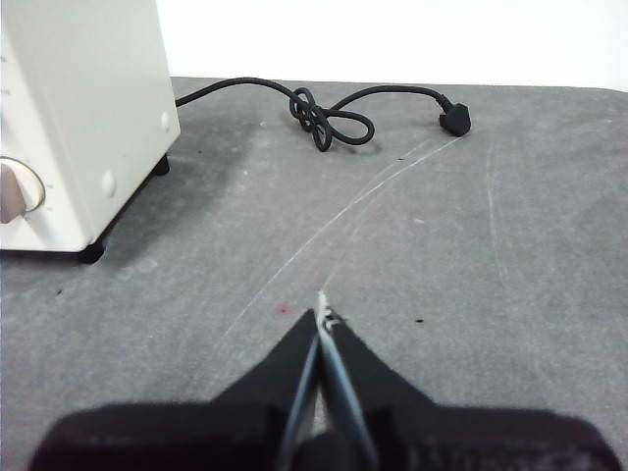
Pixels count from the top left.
How much distance separates the camera from pixel (417, 376)? Use inches.
Answer:
9.8
Depth check: which is nearer the camera, pixel (450, 112) or pixel (501, 207)?
Answer:
pixel (501, 207)
Any idea how far pixel (29, 107) is from pixel (501, 207)? Use inches.
Answer:
14.1
